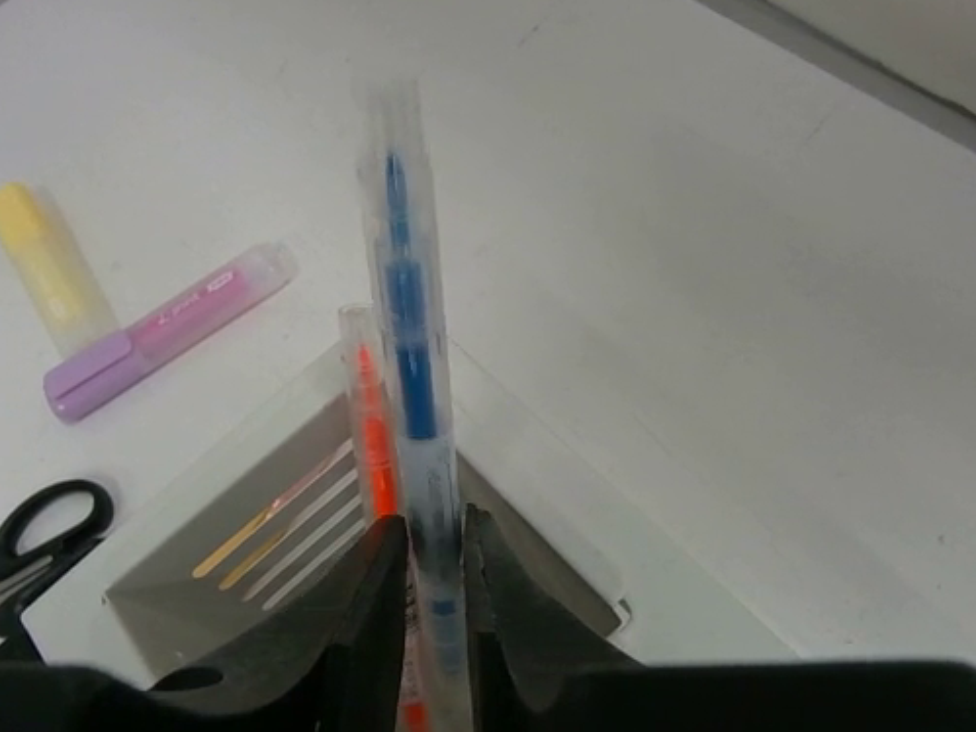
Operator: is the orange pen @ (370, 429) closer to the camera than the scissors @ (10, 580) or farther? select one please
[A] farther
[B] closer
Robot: [B]
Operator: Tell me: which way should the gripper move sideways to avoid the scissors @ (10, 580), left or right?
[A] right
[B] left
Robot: [A]
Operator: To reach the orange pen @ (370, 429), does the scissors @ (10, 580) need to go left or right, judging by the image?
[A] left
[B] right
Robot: [B]
